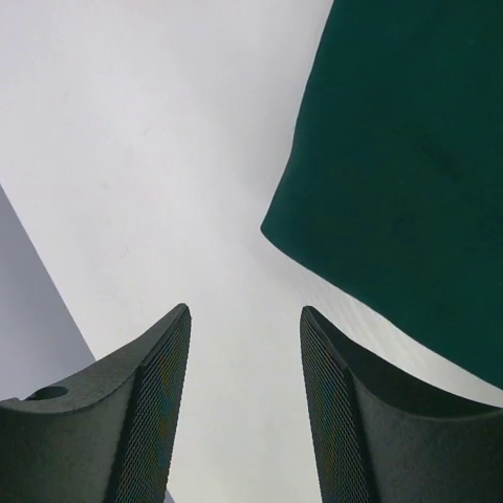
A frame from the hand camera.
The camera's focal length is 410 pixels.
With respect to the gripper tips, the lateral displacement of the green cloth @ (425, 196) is 9 centimeters to the right.
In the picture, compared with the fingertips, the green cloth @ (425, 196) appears higher.
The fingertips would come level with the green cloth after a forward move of 7 centimeters.
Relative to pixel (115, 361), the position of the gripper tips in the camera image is higher.
